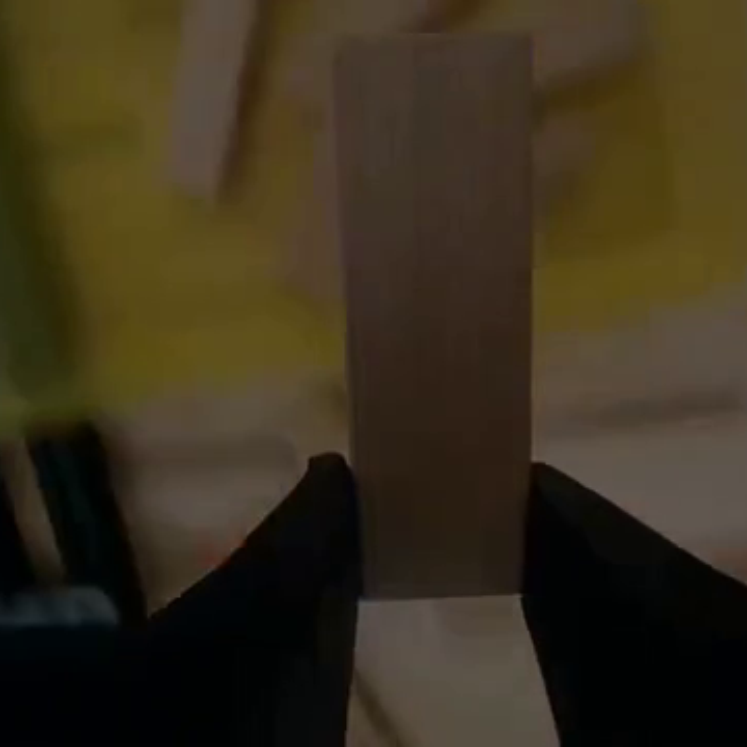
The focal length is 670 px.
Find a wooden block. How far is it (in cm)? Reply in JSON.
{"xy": [432, 92], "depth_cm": 8.8}
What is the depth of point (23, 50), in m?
0.261
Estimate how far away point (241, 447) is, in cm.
27.6
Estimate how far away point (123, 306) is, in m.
0.273
